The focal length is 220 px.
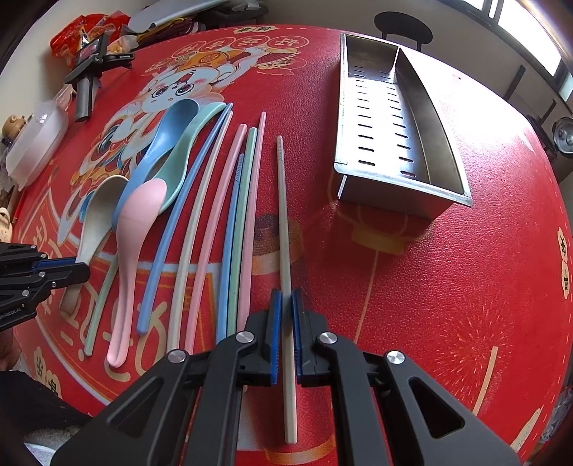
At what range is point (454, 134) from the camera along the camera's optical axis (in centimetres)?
17.9

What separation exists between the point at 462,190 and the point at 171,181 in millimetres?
213

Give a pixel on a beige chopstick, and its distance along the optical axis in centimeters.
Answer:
(282, 214), 15.1 centimeters

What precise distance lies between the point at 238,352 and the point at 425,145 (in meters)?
0.22

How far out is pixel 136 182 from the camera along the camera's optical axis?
0.500 feet

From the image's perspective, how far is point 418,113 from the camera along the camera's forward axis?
0.568ft

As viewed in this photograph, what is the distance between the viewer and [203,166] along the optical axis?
17.2 cm

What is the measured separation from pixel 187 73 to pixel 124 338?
359 millimetres

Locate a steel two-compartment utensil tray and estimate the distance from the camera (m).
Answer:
(394, 121), 0.182 m

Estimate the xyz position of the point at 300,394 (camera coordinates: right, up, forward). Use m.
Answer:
(0.009, -0.095, 0.110)

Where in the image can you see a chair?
(402, 26)

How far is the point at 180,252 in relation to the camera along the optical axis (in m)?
0.15

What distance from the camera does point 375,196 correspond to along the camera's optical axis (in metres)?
0.14

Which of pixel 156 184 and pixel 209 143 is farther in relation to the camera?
pixel 209 143

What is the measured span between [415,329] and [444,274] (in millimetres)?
46

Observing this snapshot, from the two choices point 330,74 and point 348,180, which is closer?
point 348,180

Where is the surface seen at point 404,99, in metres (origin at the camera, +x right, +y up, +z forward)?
(0.144, 0.169, 0.199)

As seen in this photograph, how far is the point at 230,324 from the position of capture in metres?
0.12

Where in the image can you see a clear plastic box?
(34, 143)

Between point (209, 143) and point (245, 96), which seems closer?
point (209, 143)

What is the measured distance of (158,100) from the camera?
0.23 meters
